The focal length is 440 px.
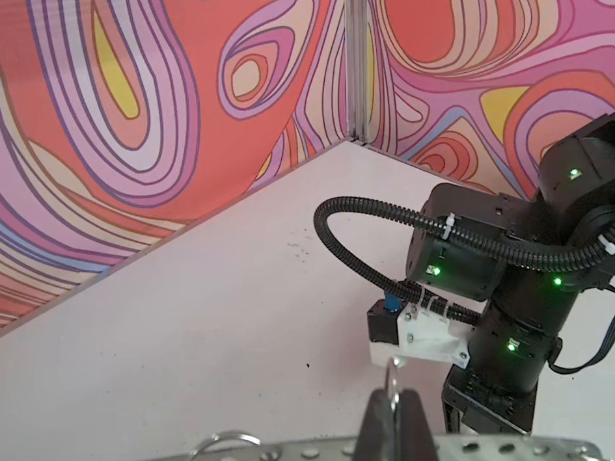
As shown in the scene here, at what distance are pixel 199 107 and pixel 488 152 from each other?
519 mm

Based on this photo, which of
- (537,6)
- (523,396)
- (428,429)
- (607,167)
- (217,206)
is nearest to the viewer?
(428,429)

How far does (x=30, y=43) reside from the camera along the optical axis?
0.556 meters

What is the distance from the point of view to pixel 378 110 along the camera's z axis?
940 millimetres

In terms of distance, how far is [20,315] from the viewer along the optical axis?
0.667 meters

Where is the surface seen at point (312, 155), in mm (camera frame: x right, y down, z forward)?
(16, -153, 938)

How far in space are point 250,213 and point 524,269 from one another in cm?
54.4

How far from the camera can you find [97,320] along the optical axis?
2.043 feet

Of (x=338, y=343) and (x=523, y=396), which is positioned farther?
(x=338, y=343)

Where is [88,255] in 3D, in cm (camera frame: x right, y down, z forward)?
(-29.8, 2.5, 69.8)

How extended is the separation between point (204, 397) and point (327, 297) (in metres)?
0.177

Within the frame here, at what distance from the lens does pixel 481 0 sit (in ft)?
2.142

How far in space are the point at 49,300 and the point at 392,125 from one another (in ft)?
2.140

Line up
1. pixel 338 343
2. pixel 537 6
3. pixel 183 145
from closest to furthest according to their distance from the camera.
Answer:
pixel 338 343, pixel 537 6, pixel 183 145

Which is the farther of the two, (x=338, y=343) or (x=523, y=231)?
(x=338, y=343)

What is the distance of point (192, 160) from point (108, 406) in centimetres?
35.7

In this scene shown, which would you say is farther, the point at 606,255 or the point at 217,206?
the point at 217,206

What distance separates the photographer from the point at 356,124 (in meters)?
0.981

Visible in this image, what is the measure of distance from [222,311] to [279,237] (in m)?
0.149

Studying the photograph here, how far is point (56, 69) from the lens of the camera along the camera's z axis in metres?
0.583

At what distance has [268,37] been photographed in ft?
2.486

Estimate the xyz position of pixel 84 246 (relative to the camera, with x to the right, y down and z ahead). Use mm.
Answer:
(-300, 13, 690)

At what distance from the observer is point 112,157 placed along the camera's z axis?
0.668 meters
